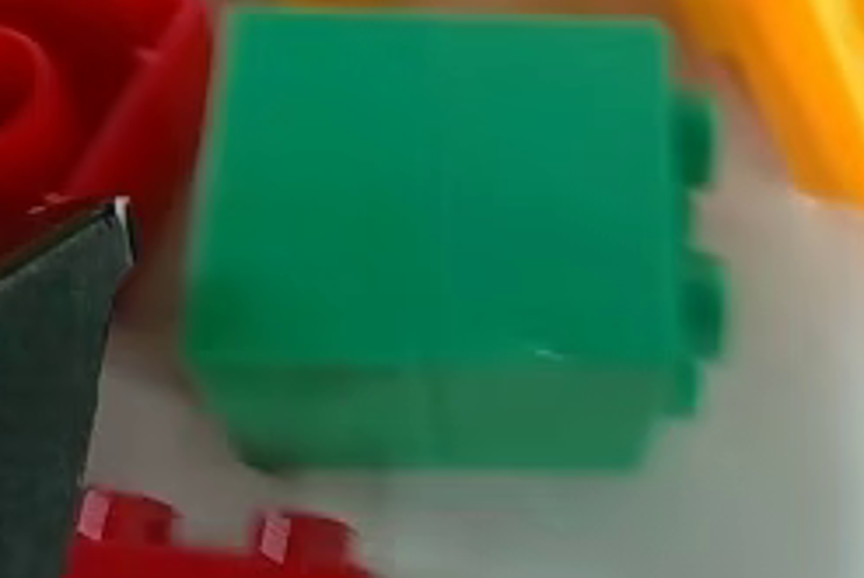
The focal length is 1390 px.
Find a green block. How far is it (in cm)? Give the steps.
Position in the image: (449, 274)
Opposite edges: (194, 234), (697, 251)
Span in pixels = √((697 - 194)² + (251 - 234)²) = 503 px
True span ≈ 3.8 cm
Depth = focal length × true span / span in pixels = 1390 × 3.8 / 503 = 10.5 cm
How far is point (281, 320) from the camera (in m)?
0.102
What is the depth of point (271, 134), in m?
0.108
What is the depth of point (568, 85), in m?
0.110
